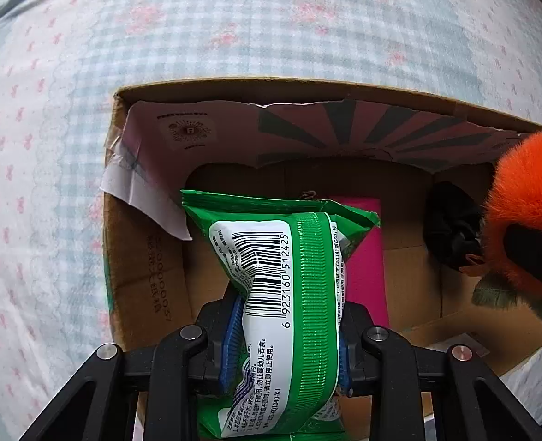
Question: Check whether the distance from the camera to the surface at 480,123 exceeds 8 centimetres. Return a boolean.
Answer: True

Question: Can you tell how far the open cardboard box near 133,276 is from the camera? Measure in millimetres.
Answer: Approx. 113 millimetres.

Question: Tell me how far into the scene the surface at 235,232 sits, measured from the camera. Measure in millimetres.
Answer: Approx. 88 millimetres.

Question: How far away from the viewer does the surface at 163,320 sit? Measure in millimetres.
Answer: Approx. 135 millimetres.

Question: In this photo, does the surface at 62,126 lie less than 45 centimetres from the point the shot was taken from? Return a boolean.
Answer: True

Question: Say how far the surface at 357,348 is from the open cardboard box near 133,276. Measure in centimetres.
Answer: Approx. 9.5 centimetres.

